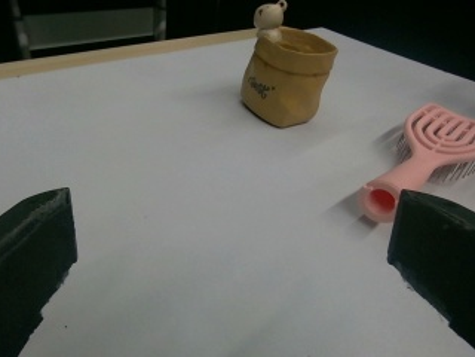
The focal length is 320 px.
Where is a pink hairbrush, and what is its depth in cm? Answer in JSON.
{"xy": [435, 148], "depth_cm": 28.3}
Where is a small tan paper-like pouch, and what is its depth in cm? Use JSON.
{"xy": [285, 79], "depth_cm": 29.8}
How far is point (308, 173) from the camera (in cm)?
28.0
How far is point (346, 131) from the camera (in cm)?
34.5
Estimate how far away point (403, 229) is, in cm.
8.2
